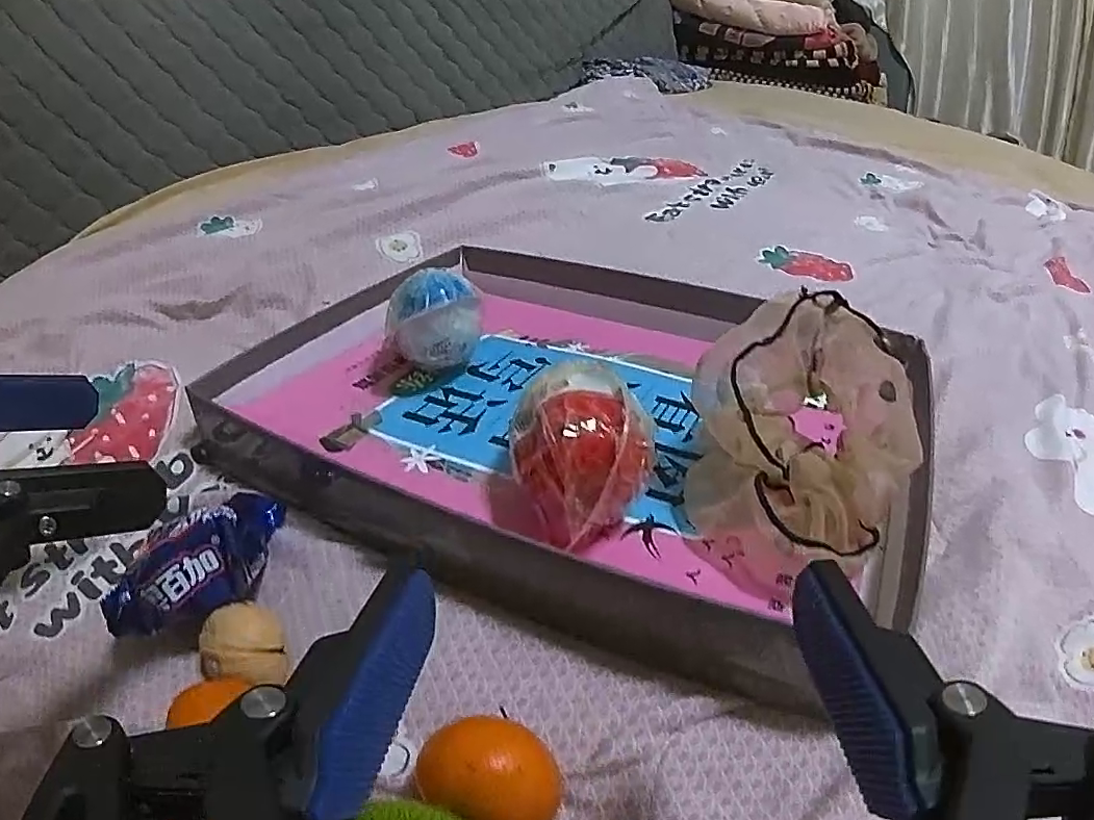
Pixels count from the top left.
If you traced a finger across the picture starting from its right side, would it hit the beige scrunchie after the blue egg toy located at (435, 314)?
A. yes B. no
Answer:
B
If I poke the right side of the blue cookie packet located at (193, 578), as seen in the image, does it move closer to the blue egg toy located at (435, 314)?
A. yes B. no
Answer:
B
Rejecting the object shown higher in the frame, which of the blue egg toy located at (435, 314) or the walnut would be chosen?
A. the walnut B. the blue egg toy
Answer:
A
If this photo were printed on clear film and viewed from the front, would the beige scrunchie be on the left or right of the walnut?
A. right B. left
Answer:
A
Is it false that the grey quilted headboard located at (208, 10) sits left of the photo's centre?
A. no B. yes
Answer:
A
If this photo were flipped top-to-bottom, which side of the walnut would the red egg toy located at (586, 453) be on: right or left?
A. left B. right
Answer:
B
